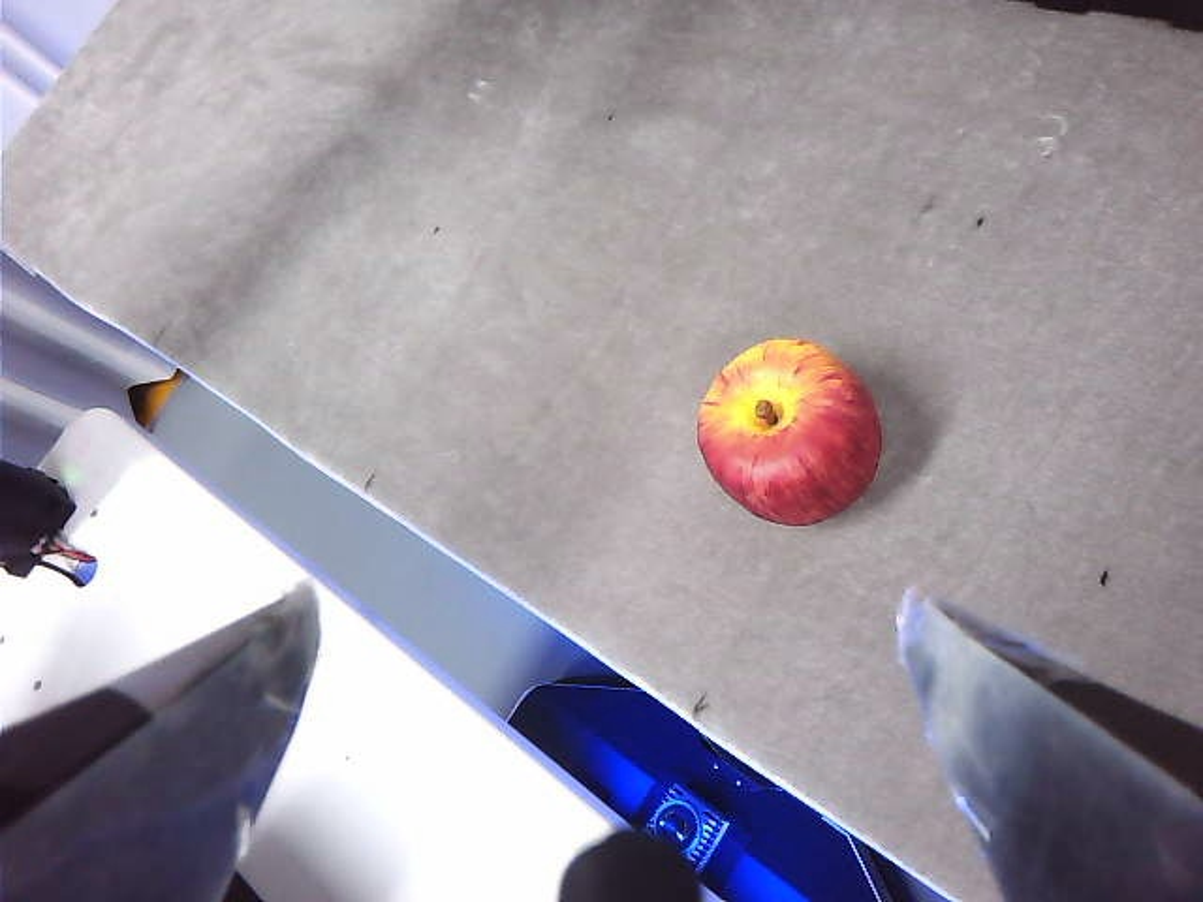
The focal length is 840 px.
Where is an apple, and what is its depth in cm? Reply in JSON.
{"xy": [786, 414], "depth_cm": 32.1}
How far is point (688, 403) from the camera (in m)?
0.406
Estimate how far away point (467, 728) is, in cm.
38.9
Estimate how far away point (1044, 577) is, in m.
0.324
